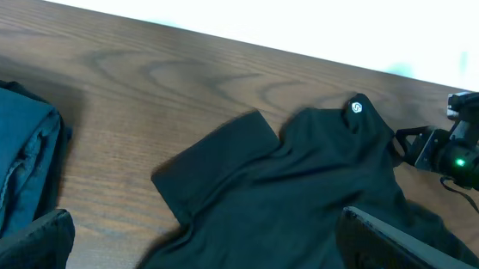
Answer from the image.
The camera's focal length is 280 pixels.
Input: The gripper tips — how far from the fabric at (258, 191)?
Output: approx. 347 millimetres
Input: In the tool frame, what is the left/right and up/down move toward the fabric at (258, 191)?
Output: 79 millimetres right, then 208 millimetres down
